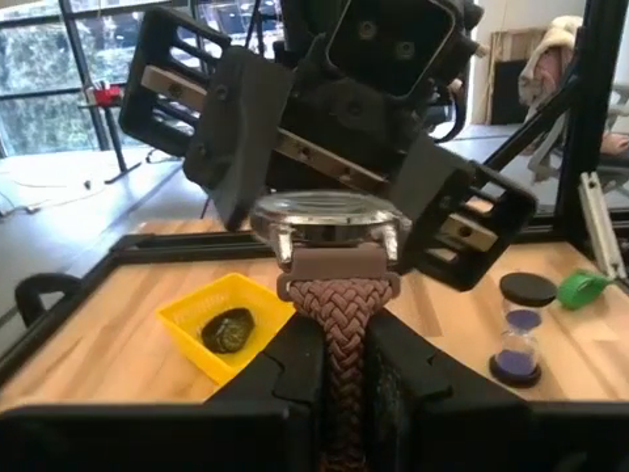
The scene depth at the wristwatch at <329, 230> is 93 millimeters.
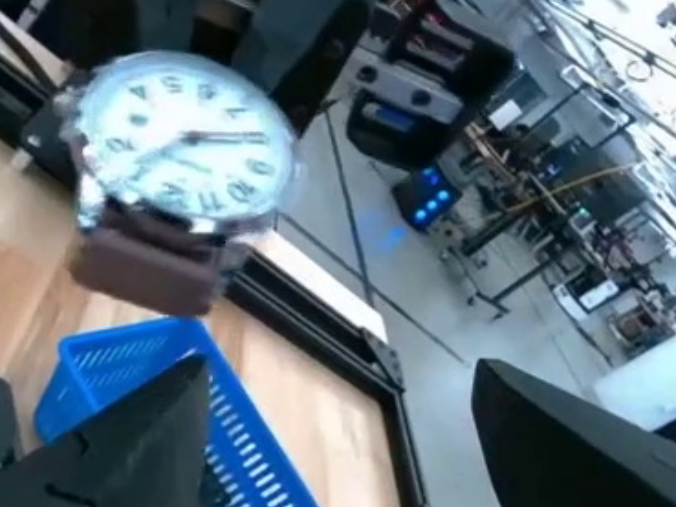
The scene depth at the watch dial at <185, 141> is 97 millimeters.
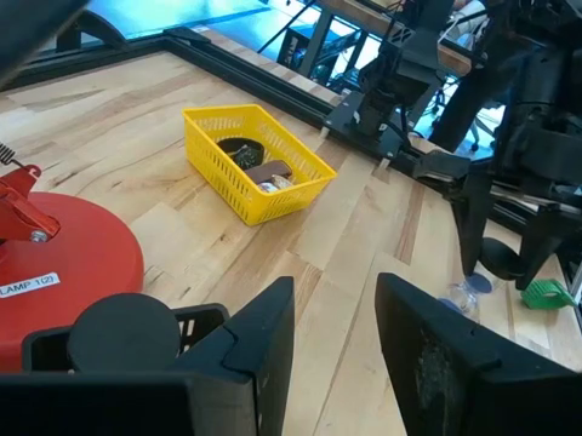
The scene depth at the point at <336, 50> is 2466 millimeters.
